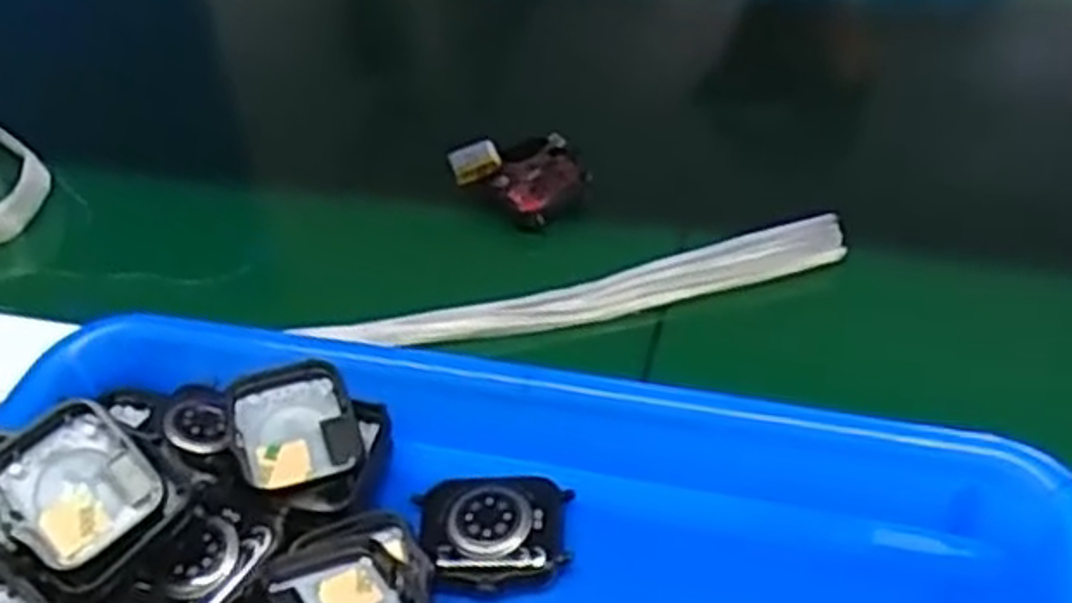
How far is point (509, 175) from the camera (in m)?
0.460
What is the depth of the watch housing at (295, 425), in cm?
35.2
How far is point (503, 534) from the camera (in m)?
0.331
